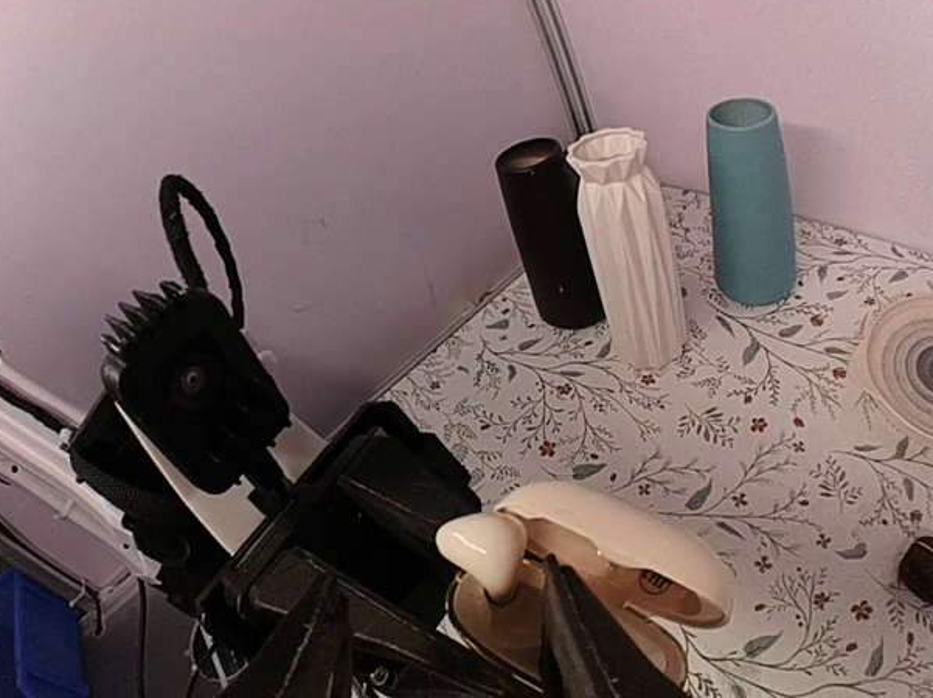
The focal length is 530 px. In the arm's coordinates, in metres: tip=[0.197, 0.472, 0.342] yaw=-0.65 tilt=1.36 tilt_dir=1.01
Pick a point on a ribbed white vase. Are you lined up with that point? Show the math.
Ribbed white vase: at (620, 200)
Where the gripper would land if it went straight down: (458, 605)
Offset right in the image: about 0.107 m
Offset up in the image: about 0.335 m
Image right, in the arm's axes = (cos(yaw), sin(yaw)) = (cos(-0.65), sin(-0.65)) = (0.796, -0.605)
Image up, in the arm's axes = (-sin(yaw), cos(yaw)) = (0.605, 0.796)
Move = offset right * image right + offset up * image up = 0.107 * (0.796, -0.605) + 0.335 * (0.605, 0.796) = (0.288, 0.202) m
Goal = tip + move = (0.197, 0.472) + (0.288, 0.202) = (0.485, 0.674) m
Distance to move = sqrt(0.288^2 + 0.202^2) = 0.352 m
Lined up (within 0.02 m)? 0.352 >= 0.02, so no
